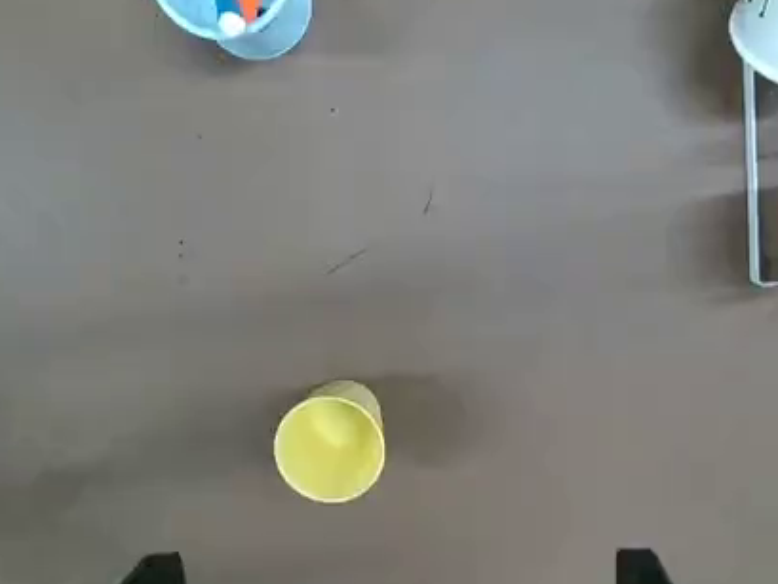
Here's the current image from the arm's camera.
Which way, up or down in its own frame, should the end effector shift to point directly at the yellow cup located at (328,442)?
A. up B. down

B.

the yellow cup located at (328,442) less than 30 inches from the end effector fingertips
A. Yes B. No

A.

